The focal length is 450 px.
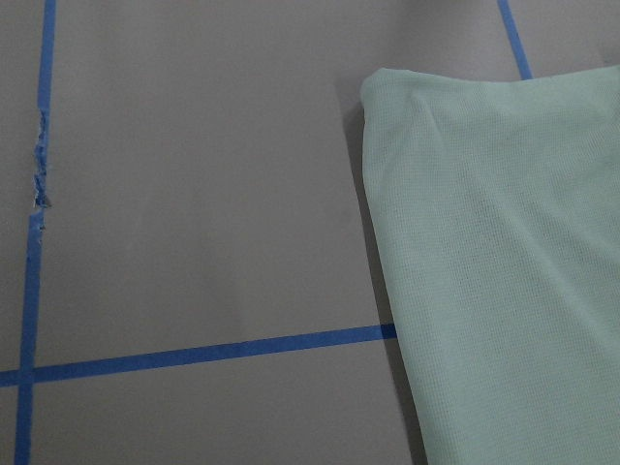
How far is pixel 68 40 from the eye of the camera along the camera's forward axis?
1.222 feet

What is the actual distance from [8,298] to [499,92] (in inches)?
15.89

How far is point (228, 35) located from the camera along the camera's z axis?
0.381 m

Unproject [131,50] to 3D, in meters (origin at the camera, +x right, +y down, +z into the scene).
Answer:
(-0.148, -0.152, 0.372)

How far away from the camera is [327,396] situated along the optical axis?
0.978ft

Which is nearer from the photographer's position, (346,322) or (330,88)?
(346,322)

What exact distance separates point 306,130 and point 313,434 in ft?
0.730

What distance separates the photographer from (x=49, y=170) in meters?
0.336

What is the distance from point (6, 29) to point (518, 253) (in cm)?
44.9

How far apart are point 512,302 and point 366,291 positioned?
0.343 ft

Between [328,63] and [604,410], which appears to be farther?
[328,63]

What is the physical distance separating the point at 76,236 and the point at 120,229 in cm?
3.1

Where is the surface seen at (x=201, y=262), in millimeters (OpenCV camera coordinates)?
(-77, 19, 321)

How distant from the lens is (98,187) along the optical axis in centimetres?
33.5

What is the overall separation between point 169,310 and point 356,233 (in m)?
0.143

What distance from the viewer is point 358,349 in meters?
0.309

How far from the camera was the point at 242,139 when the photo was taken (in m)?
0.352

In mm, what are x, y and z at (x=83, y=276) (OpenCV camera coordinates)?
(-158, 29, 314)

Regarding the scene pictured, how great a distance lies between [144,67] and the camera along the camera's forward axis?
14.48 inches

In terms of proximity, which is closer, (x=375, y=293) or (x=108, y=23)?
(x=375, y=293)

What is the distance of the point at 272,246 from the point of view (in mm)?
327
